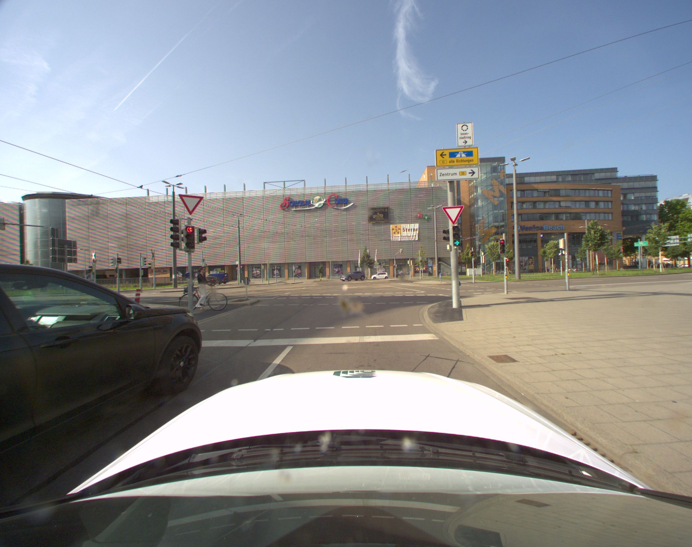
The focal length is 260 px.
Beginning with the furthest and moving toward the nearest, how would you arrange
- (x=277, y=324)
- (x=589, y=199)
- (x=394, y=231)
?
(x=589, y=199) → (x=394, y=231) → (x=277, y=324)

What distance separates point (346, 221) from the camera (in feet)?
213

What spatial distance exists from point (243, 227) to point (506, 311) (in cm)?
7879

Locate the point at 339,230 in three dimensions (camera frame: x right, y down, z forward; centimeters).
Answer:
(-295, -1020, 6523)

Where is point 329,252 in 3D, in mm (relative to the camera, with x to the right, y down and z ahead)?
(-5392, -4928, 65321)

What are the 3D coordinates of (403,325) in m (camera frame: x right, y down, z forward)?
(1.48, 1.49, 7.32)

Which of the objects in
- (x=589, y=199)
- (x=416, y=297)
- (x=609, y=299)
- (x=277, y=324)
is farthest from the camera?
(x=589, y=199)

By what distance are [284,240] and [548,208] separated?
69.7 m

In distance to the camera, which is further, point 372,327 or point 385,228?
point 385,228

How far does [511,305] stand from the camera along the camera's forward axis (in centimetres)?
951

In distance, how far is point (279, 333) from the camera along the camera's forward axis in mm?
6466

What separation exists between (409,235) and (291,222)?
2984 cm

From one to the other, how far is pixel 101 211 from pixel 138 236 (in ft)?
44.4

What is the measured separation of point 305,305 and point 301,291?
7.91 meters

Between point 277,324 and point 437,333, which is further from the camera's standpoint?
point 277,324

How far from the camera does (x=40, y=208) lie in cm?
6937

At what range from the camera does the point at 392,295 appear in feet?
51.1

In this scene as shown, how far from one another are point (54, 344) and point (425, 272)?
65.8 m

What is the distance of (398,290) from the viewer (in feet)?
62.0

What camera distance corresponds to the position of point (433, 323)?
7424mm

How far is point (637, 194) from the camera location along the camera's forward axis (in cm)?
7444

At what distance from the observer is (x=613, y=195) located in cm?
7106
